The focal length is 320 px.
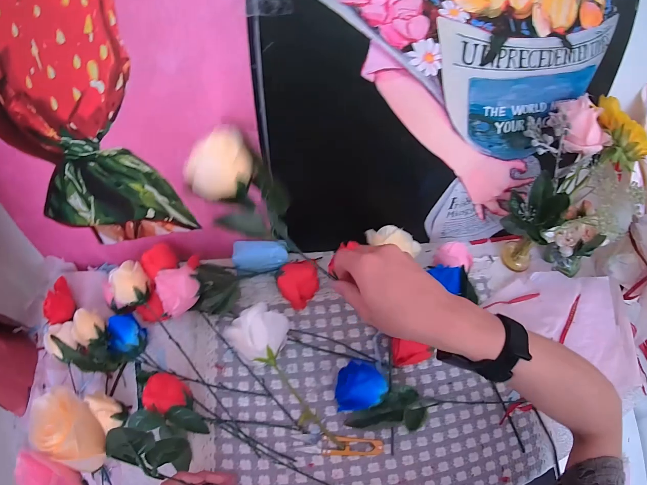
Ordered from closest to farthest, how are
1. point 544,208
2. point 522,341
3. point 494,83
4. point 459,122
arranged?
point 522,341 → point 494,83 → point 459,122 → point 544,208

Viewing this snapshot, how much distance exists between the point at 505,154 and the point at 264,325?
37.3 cm

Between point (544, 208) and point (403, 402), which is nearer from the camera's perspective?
point (403, 402)

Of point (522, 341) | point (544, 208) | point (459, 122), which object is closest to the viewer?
point (522, 341)

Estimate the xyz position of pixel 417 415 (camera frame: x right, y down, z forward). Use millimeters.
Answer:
(103, 190, 299)

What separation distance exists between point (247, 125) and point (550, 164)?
377mm

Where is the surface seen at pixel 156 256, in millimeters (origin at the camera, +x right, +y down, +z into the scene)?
(-219, 17, 371)

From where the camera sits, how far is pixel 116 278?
339 millimetres

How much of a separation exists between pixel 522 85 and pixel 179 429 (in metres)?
0.561

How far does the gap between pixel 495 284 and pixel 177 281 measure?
455 mm

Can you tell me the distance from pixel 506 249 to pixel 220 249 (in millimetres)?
484

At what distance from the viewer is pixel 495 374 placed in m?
0.229

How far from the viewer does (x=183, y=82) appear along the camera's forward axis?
252 millimetres

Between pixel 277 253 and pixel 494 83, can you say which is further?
pixel 277 253

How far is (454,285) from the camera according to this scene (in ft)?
1.253

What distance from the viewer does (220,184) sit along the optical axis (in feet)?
0.804

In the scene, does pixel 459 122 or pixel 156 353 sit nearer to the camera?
pixel 459 122

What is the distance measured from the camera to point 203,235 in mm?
454

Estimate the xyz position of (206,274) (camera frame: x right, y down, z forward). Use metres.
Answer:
(-0.151, 0.040, 0.386)

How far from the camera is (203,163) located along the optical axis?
0.238 meters

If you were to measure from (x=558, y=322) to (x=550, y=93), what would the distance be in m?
0.336

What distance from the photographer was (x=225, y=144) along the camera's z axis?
239 mm

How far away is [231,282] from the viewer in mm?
398
